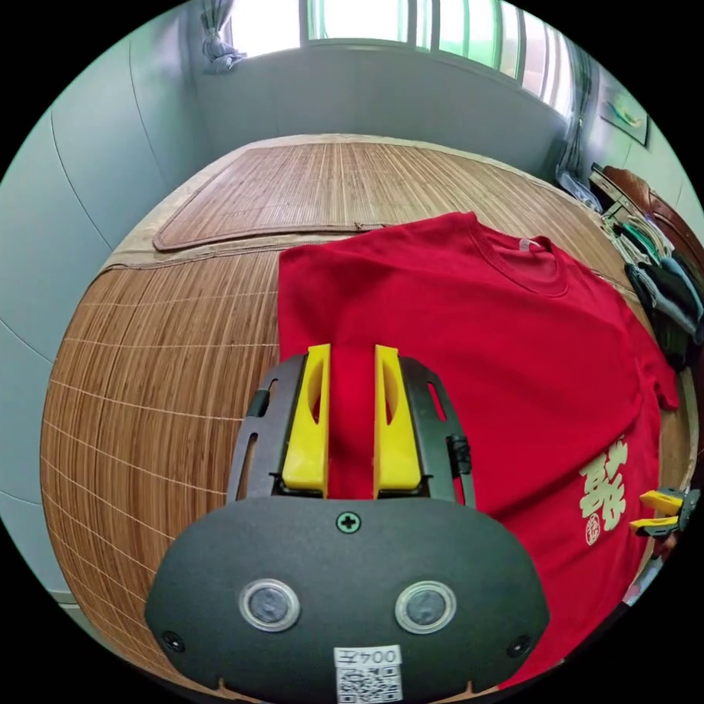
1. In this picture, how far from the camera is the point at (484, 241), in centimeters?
23.1 cm from the camera.
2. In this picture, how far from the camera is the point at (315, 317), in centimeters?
18.4 cm from the camera.
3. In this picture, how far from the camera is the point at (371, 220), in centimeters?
27.5 cm from the camera.
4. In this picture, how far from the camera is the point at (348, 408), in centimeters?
15.0 cm from the camera.
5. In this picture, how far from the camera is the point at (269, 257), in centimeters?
23.5 cm from the camera.
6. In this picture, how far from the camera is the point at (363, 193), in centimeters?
32.2 cm from the camera.
